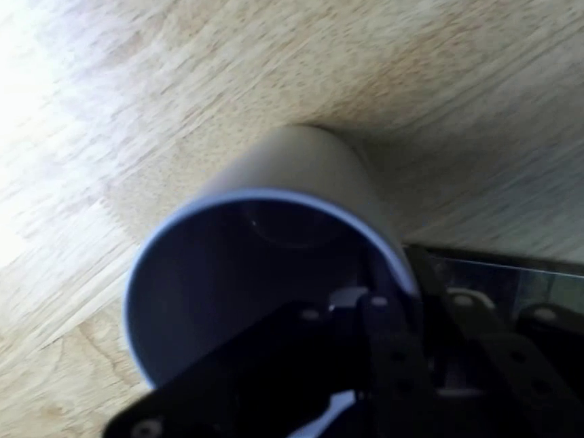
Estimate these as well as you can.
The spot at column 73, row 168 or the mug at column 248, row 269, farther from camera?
It would be the spot at column 73, row 168.
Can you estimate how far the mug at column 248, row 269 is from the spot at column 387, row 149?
They're about 9.0 cm apart.
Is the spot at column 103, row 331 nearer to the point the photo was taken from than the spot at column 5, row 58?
No
